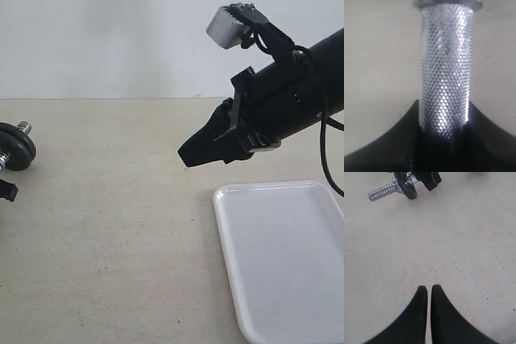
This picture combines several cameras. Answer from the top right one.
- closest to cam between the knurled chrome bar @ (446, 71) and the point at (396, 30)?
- the knurled chrome bar @ (446, 71)
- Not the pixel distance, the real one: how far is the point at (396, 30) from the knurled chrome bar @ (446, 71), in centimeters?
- 7.2cm
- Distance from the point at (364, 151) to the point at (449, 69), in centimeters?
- 4.7cm
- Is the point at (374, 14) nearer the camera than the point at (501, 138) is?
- no
